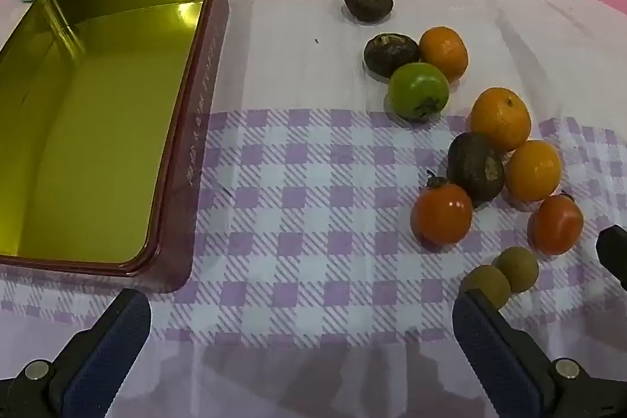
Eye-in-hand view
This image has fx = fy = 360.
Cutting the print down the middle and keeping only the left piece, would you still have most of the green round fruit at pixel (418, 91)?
no
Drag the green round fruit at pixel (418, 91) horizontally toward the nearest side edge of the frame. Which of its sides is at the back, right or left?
left
